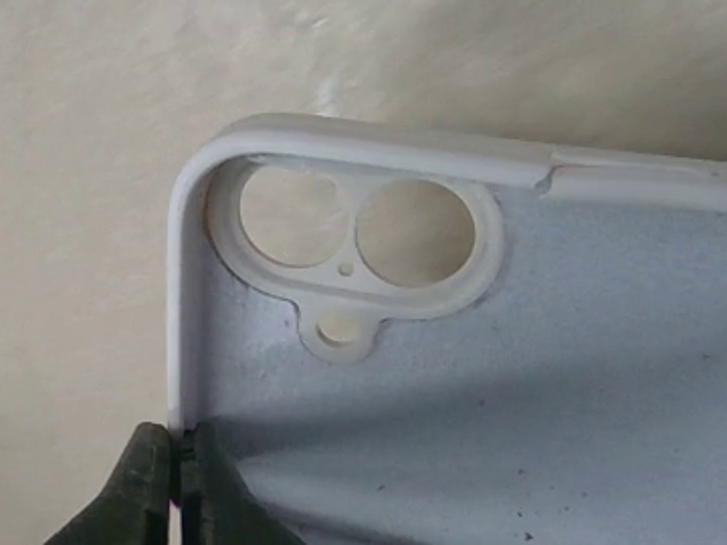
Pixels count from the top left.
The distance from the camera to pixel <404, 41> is 0.152 m.
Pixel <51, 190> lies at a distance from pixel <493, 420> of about 0.118 m.
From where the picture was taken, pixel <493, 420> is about 0.142 m away.
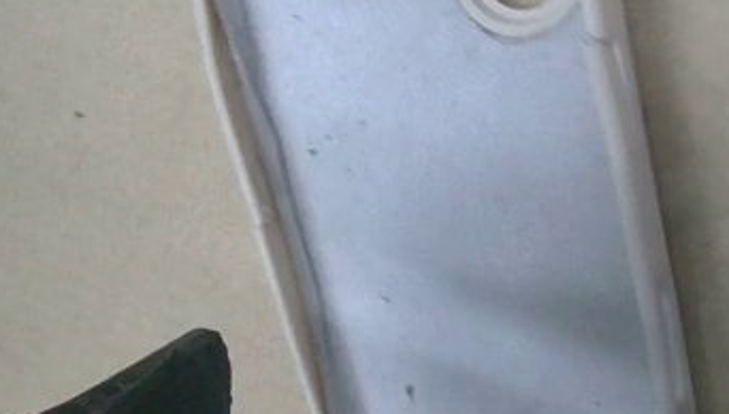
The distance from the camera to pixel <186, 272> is 0.210 m.
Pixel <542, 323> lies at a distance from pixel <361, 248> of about 0.039 m.
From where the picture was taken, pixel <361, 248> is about 0.181 m away.
